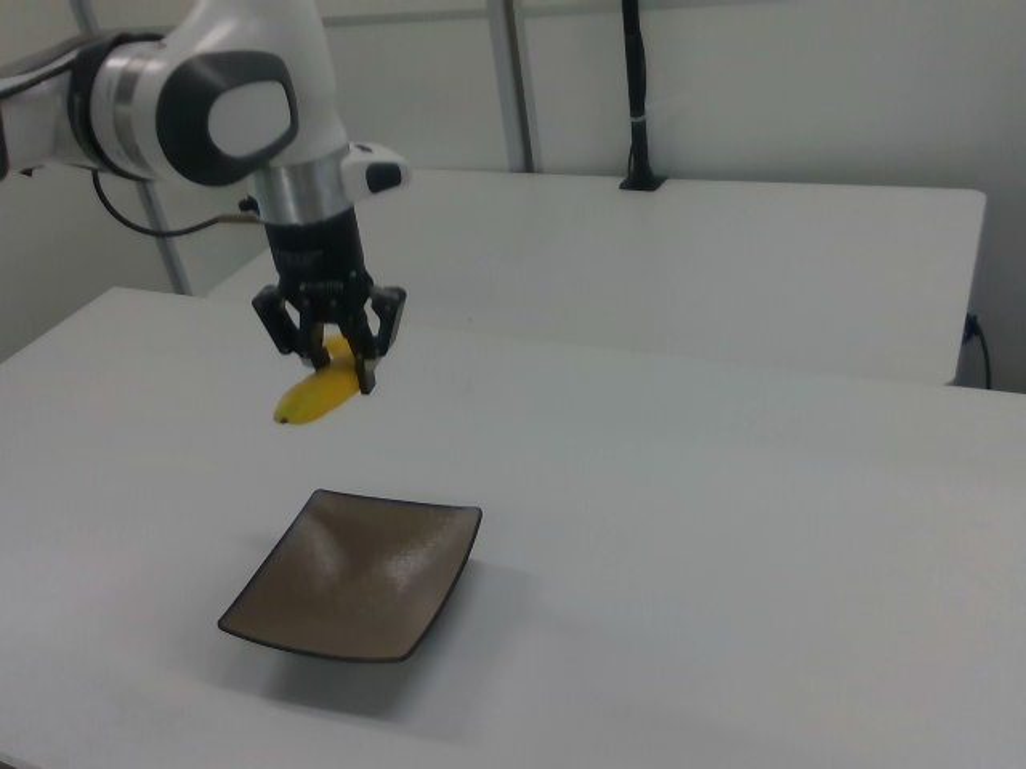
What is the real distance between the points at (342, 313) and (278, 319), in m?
0.07
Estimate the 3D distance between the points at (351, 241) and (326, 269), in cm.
3.4
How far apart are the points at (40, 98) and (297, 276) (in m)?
0.22
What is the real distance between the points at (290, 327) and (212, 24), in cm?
29.2
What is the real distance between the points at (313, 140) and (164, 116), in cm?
13.0
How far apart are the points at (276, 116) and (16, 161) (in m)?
0.18
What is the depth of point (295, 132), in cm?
72.9
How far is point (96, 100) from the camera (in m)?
0.67
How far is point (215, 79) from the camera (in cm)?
65.1
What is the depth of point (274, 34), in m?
0.70
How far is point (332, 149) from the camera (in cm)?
76.7
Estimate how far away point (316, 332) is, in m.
0.87
